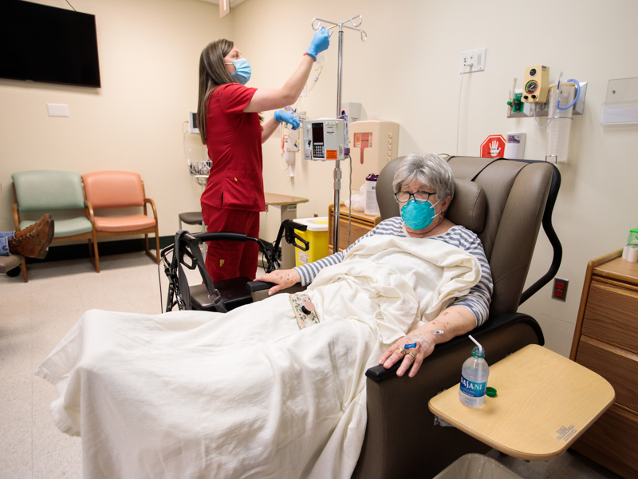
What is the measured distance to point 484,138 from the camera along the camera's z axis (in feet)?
7.07

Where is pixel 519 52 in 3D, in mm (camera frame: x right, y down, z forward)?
(989, -922, 1947)

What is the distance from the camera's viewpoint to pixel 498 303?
1.33 metres

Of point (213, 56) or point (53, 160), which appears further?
point (53, 160)

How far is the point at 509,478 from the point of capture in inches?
41.5

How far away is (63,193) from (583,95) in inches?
156

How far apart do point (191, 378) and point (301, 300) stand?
0.53 metres

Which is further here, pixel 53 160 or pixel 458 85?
pixel 53 160

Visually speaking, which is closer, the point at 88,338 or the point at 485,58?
the point at 88,338

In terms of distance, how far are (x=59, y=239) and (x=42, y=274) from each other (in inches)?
18.0

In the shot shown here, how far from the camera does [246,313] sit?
129cm

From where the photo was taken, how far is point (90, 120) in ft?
12.3

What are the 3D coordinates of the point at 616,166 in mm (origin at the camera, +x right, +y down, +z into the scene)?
(1262, -310, 1679)

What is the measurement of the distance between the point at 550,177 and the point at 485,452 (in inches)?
38.4

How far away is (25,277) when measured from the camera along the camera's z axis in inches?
129

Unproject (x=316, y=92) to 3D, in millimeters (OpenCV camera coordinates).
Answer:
(-24, -1265, 3396)

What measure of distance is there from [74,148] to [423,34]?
3248mm

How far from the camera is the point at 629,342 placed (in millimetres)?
1299

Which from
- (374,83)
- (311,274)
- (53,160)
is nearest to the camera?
(311,274)

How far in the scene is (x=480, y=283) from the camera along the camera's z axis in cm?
131

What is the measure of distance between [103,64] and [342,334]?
3890 millimetres

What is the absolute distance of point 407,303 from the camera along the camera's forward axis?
1.21 m

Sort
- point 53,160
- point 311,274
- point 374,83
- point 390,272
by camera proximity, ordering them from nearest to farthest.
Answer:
point 390,272
point 311,274
point 374,83
point 53,160
